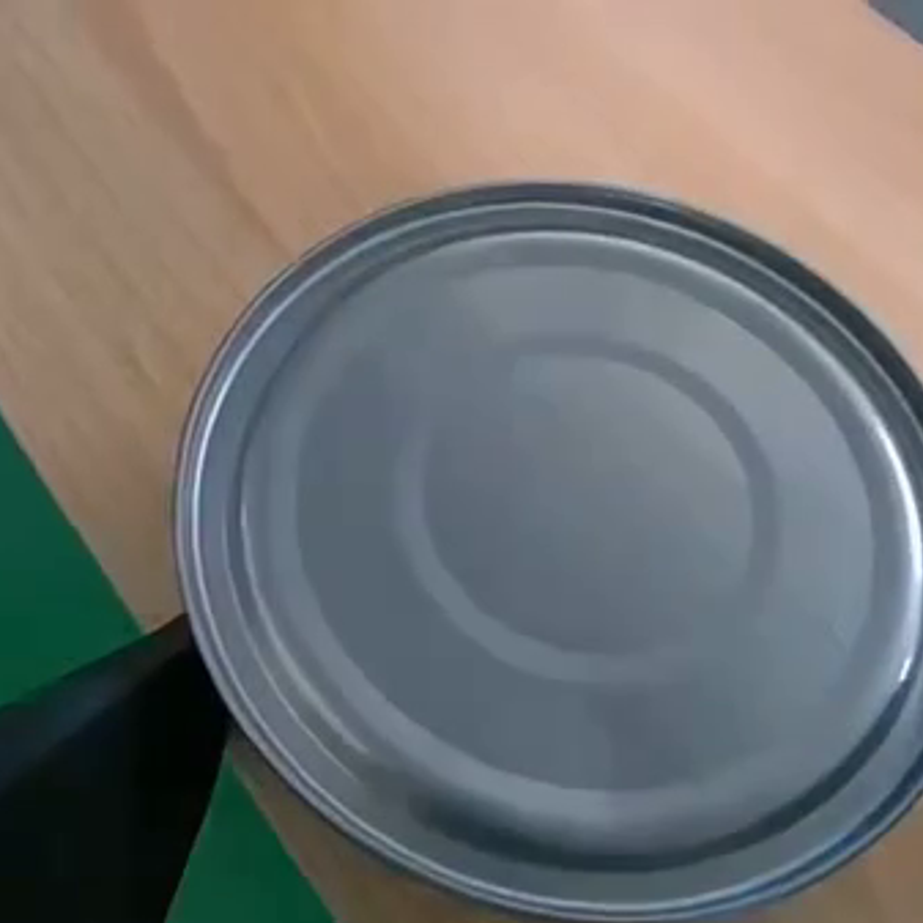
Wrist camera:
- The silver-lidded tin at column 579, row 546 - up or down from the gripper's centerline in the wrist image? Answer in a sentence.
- For the fingers to point right at the silver-lidded tin at column 579, row 546, the wrist-cam view says move up.
